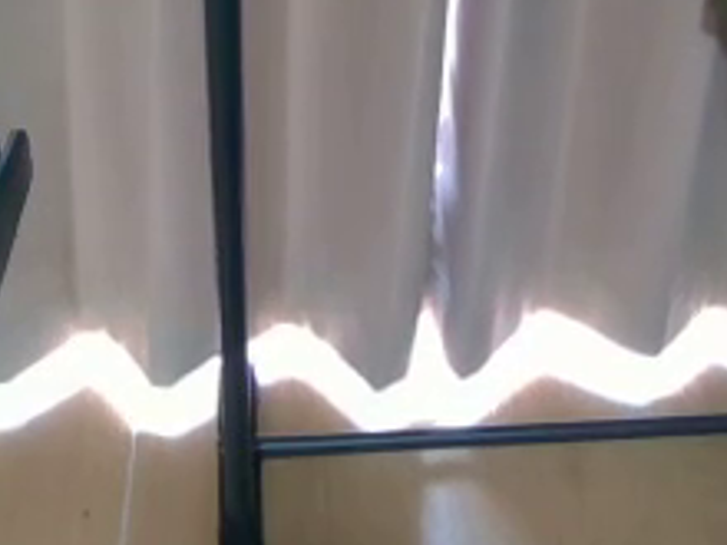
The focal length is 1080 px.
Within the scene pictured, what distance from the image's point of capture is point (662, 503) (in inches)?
38.13

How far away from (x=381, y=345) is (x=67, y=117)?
0.35m

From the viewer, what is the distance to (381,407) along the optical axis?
1031mm

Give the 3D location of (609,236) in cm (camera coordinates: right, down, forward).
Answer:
(22.2, -3.5, 99.8)

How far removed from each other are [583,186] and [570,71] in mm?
120

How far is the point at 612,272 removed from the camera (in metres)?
1.02

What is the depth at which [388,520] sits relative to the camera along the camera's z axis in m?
0.95

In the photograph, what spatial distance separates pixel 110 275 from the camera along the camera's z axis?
3.310 feet

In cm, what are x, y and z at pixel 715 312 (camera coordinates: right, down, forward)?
(34.2, 3.6, 107.7)

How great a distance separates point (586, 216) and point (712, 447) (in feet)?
0.80

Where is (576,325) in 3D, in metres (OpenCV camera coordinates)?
(0.206, 0.049, 1.073)

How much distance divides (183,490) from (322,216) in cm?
26.8

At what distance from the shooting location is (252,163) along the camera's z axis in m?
0.91

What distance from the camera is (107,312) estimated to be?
1.03 metres

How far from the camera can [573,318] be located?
1.07m

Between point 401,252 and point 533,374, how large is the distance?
20.9cm

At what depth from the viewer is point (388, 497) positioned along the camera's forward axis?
966mm

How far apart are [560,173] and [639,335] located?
0.20 m
